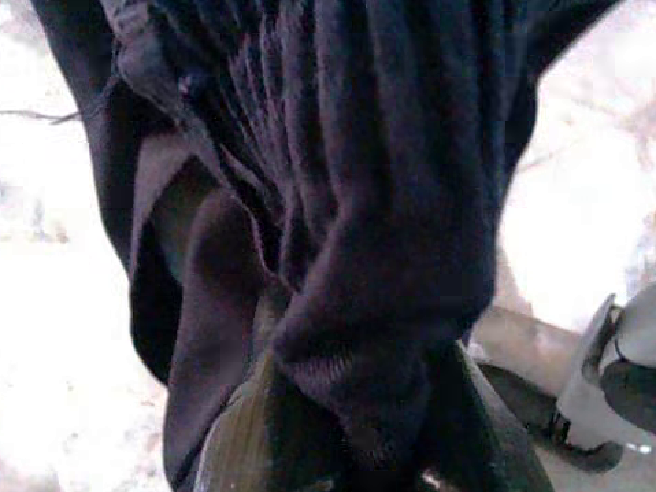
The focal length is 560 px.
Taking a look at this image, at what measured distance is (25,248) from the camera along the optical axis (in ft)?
2.40

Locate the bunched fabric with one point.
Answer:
(377, 218)

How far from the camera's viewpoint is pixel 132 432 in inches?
25.48

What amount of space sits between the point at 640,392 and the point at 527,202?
1.422ft

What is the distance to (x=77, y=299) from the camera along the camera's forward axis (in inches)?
27.83

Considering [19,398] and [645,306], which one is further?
[19,398]

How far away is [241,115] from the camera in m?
0.08

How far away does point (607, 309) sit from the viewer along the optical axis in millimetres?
385

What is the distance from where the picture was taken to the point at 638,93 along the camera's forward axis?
0.81 m

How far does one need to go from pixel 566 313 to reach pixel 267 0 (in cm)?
69.6

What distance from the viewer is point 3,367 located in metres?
0.68

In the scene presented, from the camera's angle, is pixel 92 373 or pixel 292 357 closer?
pixel 292 357

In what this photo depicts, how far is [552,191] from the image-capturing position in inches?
29.31

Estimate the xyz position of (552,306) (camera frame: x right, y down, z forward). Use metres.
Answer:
(0.278, 0.075, 0.687)

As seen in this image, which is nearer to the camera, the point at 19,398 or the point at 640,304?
the point at 640,304

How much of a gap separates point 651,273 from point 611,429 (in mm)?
341

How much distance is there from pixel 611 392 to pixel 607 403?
0.166ft

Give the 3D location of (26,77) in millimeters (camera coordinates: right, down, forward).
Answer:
(-451, -252, 818)
